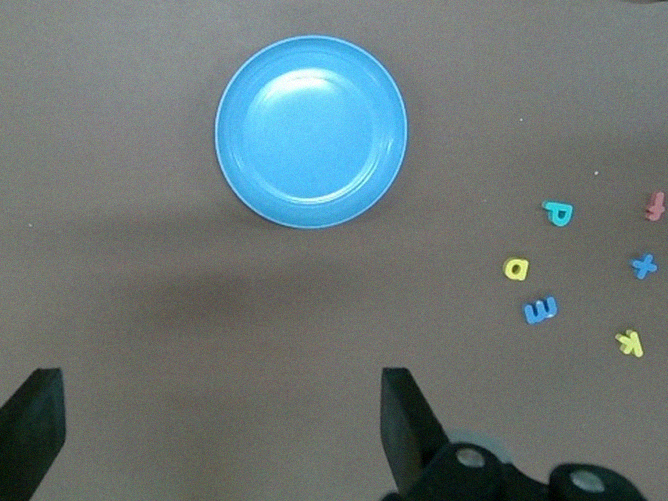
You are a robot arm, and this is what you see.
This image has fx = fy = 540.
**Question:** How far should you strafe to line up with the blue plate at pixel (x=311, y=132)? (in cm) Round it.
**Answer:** right by 7

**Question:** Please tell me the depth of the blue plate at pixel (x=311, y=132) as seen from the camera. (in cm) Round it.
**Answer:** 57

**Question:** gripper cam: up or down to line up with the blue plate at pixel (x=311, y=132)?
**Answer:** up

